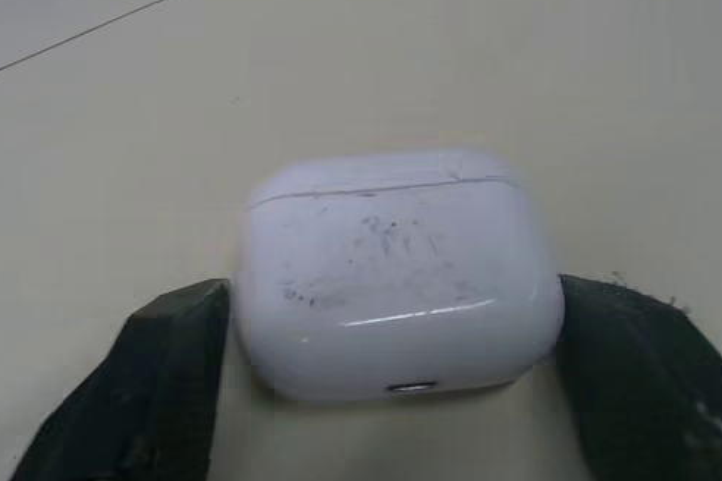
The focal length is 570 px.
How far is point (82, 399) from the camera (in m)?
0.065
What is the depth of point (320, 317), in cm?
8.2
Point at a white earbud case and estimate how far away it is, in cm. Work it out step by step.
Position in the image: (398, 277)
Edge pixels: (234, 289), (554, 264)
Size in pixels = √((554 − 234)² + (289 − 264)²) = 321 px
Physical size ≈ 5.0 cm
Distance from the camera = focal length × physical size ÷ size in pixels = 570 × 5.0 ÷ 321 = 8.9 cm
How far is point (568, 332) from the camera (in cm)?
8.8
